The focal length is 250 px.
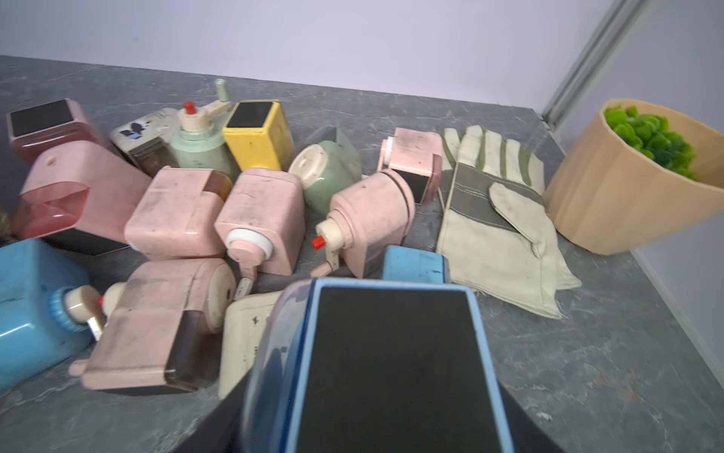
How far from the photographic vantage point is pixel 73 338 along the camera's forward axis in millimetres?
183

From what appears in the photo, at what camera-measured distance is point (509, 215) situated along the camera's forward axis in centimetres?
30.0

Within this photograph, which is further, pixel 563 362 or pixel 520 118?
pixel 520 118

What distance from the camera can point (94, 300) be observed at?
0.635ft

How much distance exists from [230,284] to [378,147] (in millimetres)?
272

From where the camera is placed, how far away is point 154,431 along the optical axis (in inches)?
7.02

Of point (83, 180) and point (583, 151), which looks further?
point (583, 151)

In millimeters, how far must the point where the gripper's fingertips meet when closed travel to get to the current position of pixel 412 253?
129

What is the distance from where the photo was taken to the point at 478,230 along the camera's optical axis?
295 millimetres

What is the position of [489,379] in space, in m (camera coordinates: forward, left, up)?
(0.061, -0.031, -0.036)

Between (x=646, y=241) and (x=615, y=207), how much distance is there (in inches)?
1.88

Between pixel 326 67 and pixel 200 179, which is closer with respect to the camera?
pixel 200 179

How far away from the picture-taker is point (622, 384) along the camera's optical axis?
0.22 metres

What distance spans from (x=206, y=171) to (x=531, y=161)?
432 millimetres

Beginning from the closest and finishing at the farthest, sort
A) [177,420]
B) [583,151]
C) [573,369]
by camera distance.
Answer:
1. [177,420]
2. [573,369]
3. [583,151]

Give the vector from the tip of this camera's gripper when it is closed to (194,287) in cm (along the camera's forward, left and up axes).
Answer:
(8.6, 12.1, 0.7)

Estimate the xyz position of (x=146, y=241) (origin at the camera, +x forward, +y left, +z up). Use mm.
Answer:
(213, 182, -16)

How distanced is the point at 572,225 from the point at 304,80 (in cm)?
45.8

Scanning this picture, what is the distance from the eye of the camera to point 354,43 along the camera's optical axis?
1.383 ft

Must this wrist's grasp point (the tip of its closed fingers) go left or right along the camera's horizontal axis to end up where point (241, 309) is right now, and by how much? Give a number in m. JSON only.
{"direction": "left", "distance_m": 0.089}

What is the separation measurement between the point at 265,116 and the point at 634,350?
41.1 cm

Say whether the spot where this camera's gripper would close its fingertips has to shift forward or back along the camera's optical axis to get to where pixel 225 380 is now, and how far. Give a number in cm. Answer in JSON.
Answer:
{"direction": "forward", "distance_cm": 7.0}

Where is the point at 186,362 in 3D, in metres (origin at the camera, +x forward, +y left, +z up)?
(0.161, 0.112, -0.084)

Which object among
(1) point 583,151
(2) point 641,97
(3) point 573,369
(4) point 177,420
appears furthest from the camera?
(2) point 641,97

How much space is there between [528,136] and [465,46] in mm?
181

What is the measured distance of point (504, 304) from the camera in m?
0.25

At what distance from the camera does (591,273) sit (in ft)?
0.94
